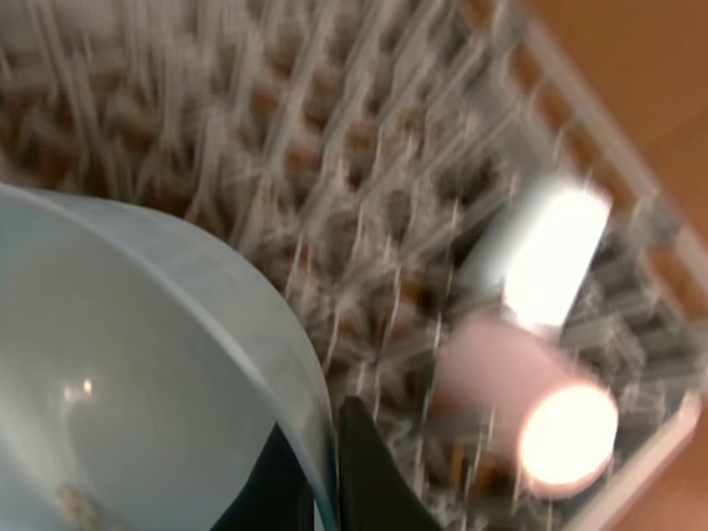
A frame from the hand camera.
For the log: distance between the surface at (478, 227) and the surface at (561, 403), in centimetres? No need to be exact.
16 cm

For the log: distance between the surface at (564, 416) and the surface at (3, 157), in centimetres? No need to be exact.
36 cm

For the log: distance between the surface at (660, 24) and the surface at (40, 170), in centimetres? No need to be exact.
55 cm

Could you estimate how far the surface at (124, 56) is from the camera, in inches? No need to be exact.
13 in

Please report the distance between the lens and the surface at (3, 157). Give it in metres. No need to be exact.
0.28 m

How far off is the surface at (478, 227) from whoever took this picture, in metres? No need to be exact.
0.37 m

